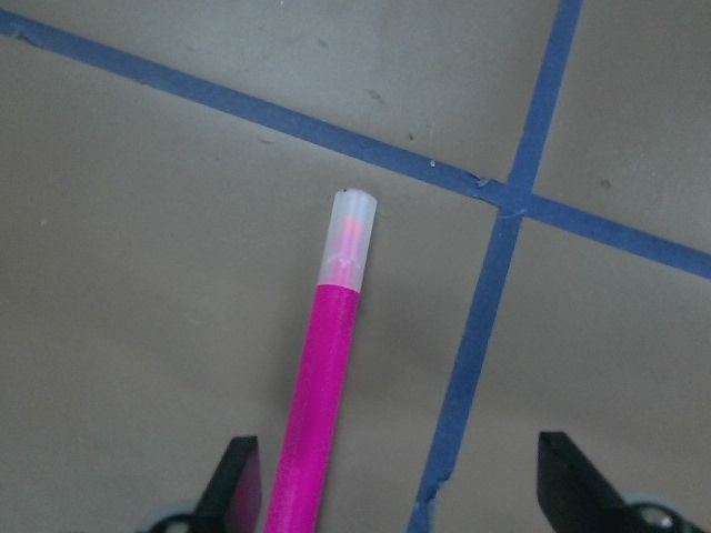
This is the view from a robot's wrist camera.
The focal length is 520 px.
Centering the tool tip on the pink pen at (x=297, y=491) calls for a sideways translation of 1.2 inches left.
